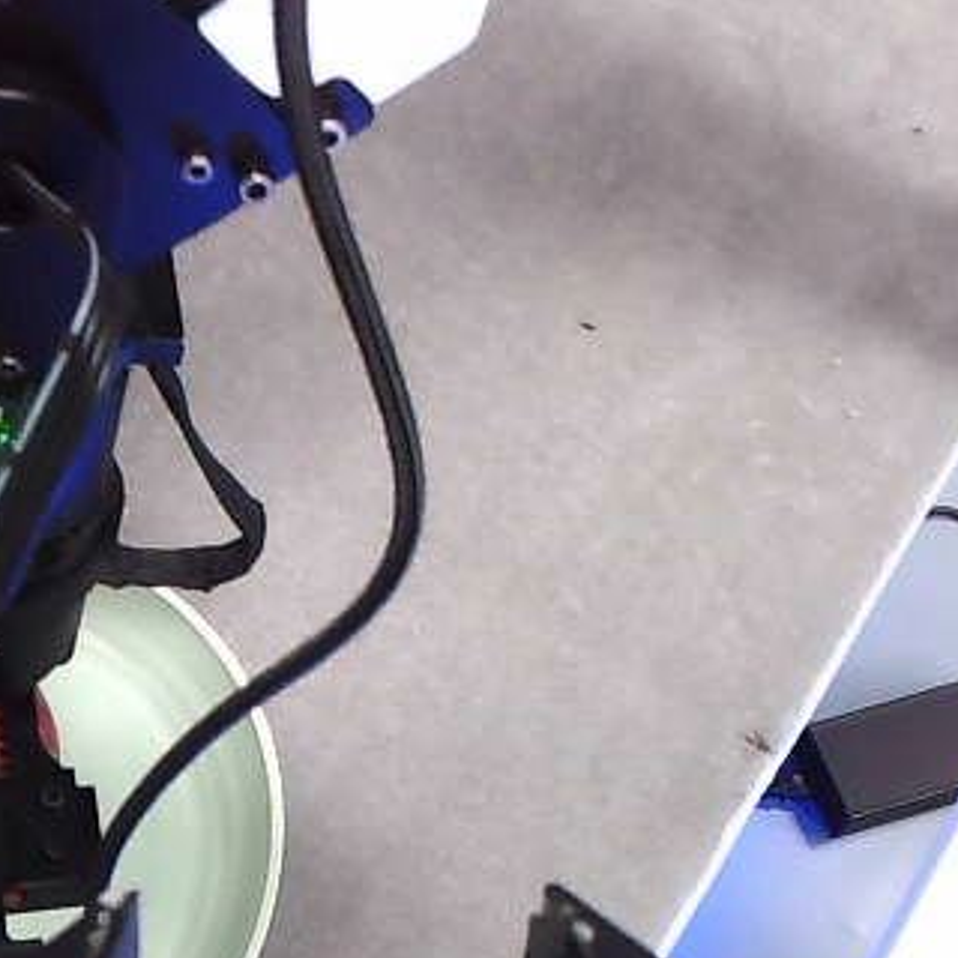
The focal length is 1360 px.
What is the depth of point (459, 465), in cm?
46.0
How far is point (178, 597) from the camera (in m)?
0.42
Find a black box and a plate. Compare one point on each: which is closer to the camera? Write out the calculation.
Black box: pixel (899, 749), depth ≈ 120.9 cm
Plate: pixel (211, 806), depth ≈ 41.2 cm
Depths: 41.2 < 120.9
Answer: plate
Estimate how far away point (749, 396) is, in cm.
46.9
